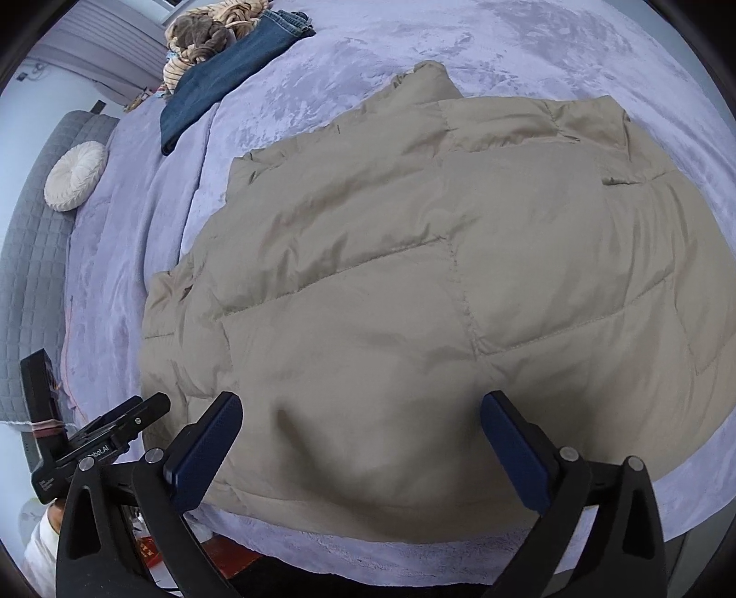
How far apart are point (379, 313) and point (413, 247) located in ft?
0.118

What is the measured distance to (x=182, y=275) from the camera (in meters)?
0.283

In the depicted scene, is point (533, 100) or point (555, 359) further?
point (533, 100)

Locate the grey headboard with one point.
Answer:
[27,257]

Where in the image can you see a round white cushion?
(76, 175)

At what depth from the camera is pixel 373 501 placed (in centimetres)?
12.4

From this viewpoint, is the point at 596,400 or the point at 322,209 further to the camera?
the point at 322,209

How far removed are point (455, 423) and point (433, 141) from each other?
15.5 centimetres

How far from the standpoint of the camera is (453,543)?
14.0 cm

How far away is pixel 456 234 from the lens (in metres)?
0.126

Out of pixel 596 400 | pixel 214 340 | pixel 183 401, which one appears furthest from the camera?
pixel 183 401

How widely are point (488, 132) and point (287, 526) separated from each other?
297 millimetres

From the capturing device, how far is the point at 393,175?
0.145m

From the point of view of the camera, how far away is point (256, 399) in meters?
0.156

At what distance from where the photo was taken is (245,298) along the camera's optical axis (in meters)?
0.168

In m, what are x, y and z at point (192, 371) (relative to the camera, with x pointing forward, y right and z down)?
(0.203, -0.139, 0.048)

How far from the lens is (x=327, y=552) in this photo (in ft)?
0.597

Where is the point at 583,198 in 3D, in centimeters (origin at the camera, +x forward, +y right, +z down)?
(10.2, 11.4, -5.9)
